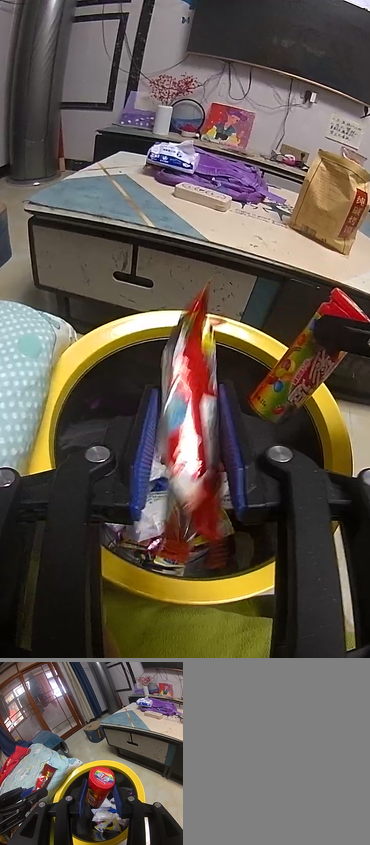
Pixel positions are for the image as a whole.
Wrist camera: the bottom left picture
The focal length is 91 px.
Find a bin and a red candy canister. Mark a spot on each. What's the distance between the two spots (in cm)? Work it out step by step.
Bin: at (137, 780), depth: about 21.0 cm
Red candy canister: at (99, 786), depth: about 9.9 cm
Gap in the image plane: about 9.9 cm
Depth gap = 21.0 - 9.9 = 11.1 cm
Straight-line distance = sqrt(gap in the image plane^2 + depth gap^2) = sqrt(9.9^2 + 11.1^2) = 14.9 cm
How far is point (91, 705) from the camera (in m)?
1.838
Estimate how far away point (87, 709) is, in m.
1.825
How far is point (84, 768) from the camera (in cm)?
31.5
